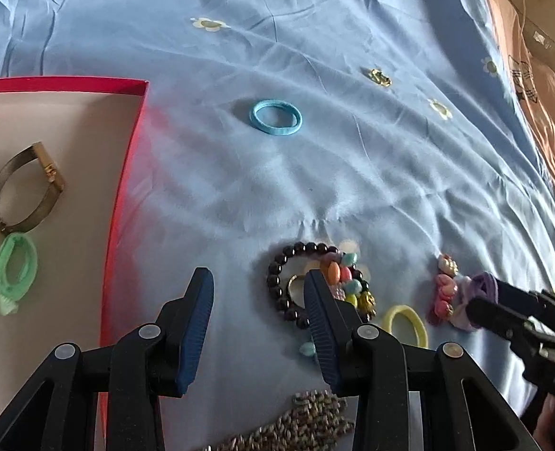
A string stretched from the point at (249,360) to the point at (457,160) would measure 0.296 metres.
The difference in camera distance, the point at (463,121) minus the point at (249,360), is 0.226 metres.
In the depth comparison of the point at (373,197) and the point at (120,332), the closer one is the point at (120,332).
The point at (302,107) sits 0.240 metres from the camera.
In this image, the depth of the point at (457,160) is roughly 0.281 metres.
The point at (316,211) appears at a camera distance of 0.202 metres.
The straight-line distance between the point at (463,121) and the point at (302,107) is 0.298 metres.
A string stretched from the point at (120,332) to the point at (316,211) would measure 0.145 metres.
